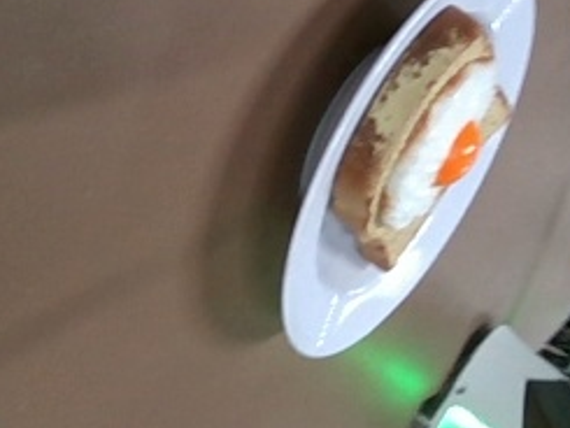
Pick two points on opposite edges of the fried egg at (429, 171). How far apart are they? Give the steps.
Actual size ≈ 9.0 cm
Edges: (393, 229), (495, 68)
Size in the image = √((495 - 393)² + (229 - 68)²) = 191 px
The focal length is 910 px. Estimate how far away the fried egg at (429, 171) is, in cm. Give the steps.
Depth = focal length × actual size / size in the image = 910 × 9.0 / 191 = 42.9 cm
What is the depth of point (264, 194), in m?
0.404
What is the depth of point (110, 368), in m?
0.360
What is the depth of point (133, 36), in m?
0.286
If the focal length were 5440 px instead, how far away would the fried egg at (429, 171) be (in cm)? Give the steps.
Depth = focal length × actual size / size in the image = 5440 × 9.0 / 191 = 256.3 cm
